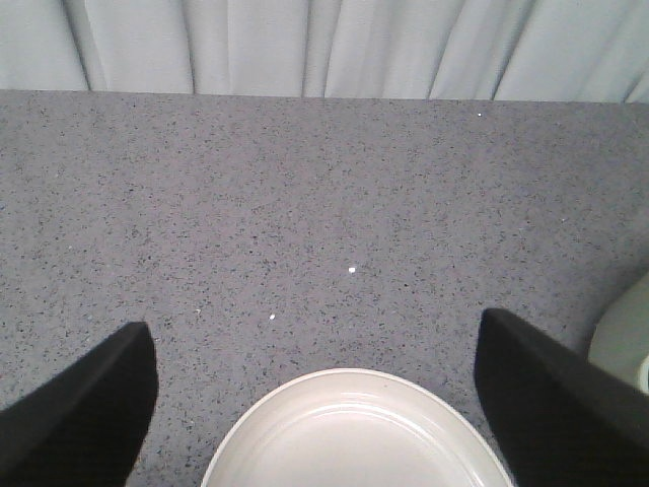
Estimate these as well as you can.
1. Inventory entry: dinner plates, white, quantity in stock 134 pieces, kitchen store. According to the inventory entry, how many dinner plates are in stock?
The entry lists 134 pieces in stock.
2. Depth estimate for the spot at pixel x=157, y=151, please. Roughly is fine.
0.53m.
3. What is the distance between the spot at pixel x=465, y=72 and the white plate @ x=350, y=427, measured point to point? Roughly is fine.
0.44m.
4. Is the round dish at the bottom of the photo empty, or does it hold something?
The visible part of the dish is empty.
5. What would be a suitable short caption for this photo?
White plate on a speckled grey countertop
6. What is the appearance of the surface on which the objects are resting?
The objects are resting on a grey, speckled countertop.
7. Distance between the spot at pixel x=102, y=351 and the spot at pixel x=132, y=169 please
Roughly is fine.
0.44m.
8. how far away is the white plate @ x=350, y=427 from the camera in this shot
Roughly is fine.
0.35m.
